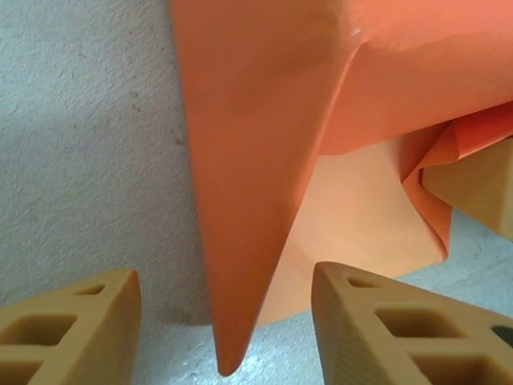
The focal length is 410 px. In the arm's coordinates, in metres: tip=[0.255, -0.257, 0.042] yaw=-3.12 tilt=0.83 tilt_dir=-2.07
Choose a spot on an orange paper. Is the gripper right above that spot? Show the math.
Orange paper: pixel (367, 26)
Where the gripper would land: (223, 283)
Offset right in the picture: about -0.001 m
Offset up in the picture: about 0.042 m
Picture right, in the arm's axes = (cos(yaw), sin(yaw)) = (cos(-3.12), sin(-3.12)) = (-1.000, -0.022)
Picture up, in the arm's axes = (-sin(yaw), cos(yaw)) = (0.022, -1.000)
Move = offset right * picture right + offset up * picture up = -0.001 * (-1.000, -0.022) + 0.042 * (0.022, -1.000) = (0.002, -0.042) m
Goal = tip + move = (0.255, -0.257) + (0.002, -0.042) = (0.257, -0.299) m
Length of the move = sqrt(0.002^2 + (-0.042)^2) = 0.042 m
Lined up (within 0.02 m)? 0.042 >= 0.02, so no
